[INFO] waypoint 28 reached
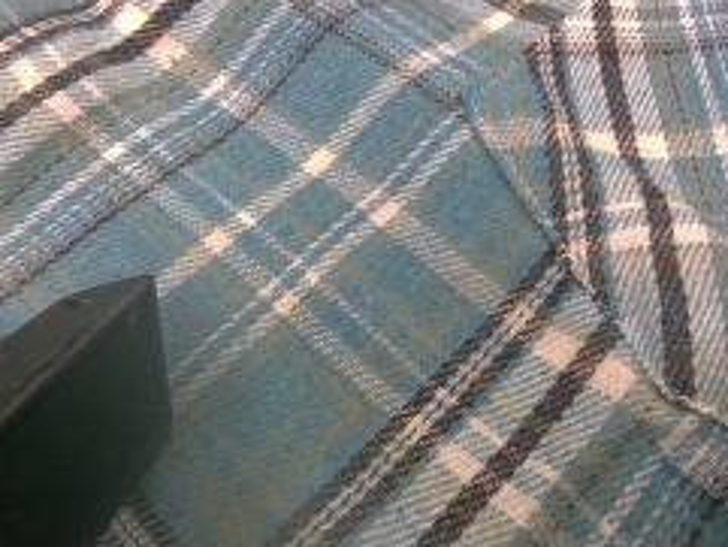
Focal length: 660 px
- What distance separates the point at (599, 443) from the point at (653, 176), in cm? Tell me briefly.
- I get 3.6 cm.
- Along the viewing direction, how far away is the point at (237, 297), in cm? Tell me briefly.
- About 8.3 cm from the camera.
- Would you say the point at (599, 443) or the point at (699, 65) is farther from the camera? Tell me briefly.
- The point at (699, 65), I'd say.
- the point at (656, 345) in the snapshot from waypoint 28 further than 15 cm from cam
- No.
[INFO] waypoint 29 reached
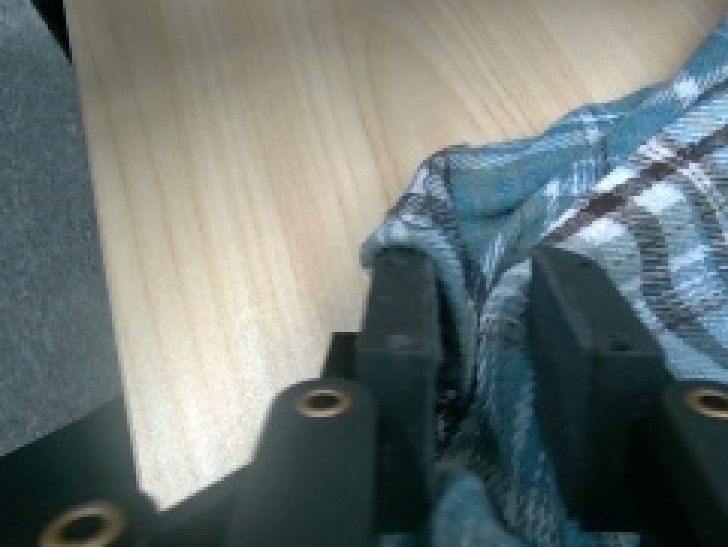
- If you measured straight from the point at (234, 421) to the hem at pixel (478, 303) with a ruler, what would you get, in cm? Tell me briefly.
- Around 4.8 cm.
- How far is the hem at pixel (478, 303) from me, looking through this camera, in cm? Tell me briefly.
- That's 9.8 cm.
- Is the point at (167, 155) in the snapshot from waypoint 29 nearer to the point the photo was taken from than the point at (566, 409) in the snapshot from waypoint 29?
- No.
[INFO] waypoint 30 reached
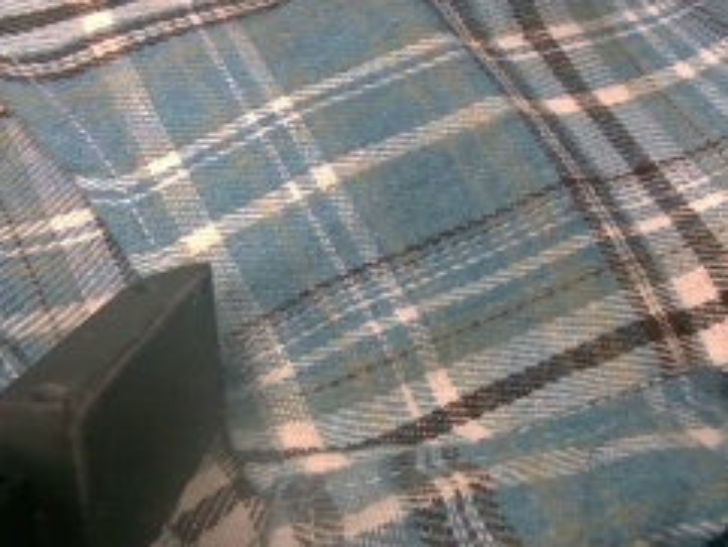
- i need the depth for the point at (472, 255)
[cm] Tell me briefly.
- 11.0 cm.
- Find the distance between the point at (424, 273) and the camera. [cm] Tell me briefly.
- Depth: 11.0 cm.
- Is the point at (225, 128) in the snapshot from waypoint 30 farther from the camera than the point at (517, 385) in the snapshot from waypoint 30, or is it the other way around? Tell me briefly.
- The point at (225, 128) in the snapshot from waypoint 30, by depth.
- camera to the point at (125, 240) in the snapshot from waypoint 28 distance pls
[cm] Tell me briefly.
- 8.7 cm or so.
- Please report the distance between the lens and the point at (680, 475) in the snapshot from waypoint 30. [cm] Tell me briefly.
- That's 7.0 cm.
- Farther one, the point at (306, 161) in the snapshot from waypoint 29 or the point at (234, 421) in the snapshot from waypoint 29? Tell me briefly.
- The farther one is the point at (306, 161) in the snapshot from waypoint 29.
